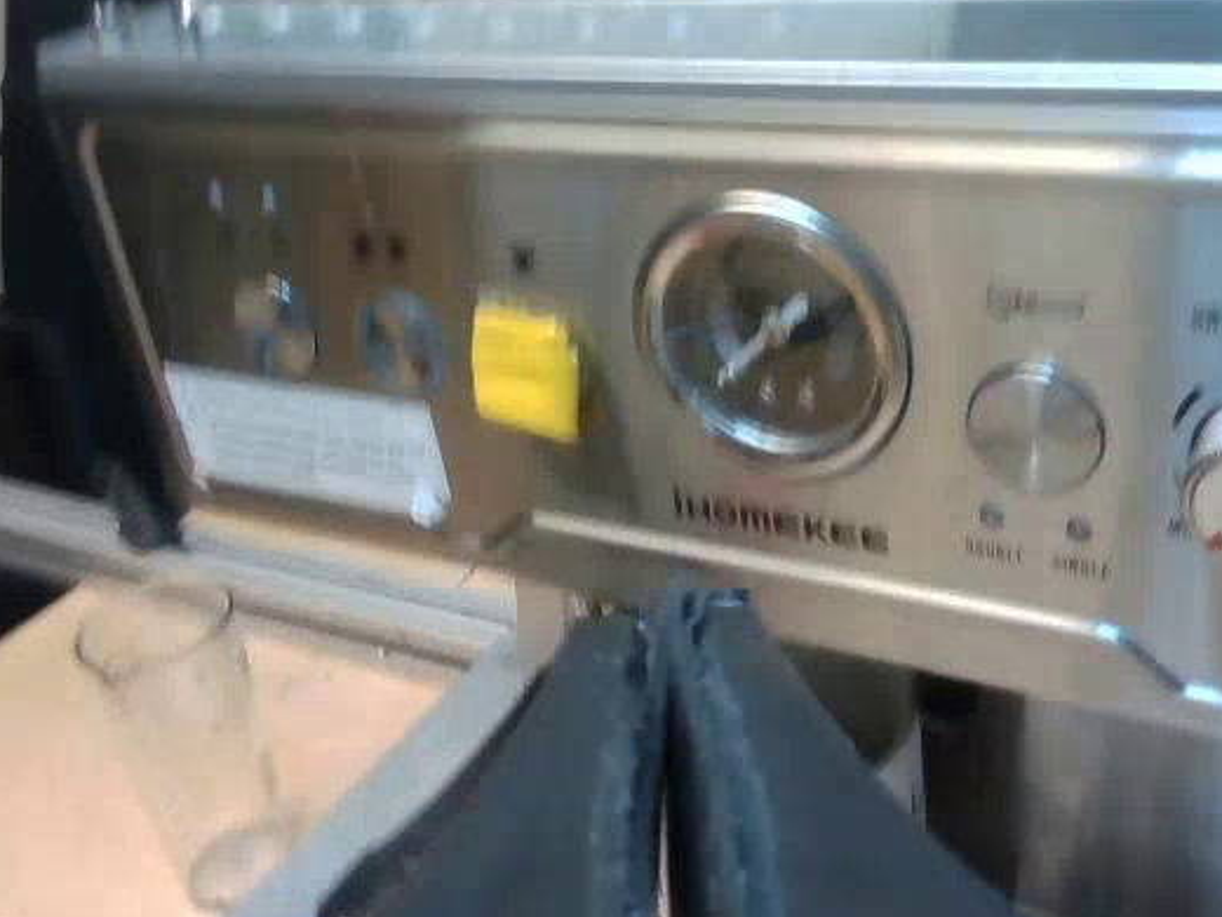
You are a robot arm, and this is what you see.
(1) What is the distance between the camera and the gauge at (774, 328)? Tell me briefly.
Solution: About 0.232 metres from the camera.
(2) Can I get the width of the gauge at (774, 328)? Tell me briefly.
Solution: roughly 0.048 metres
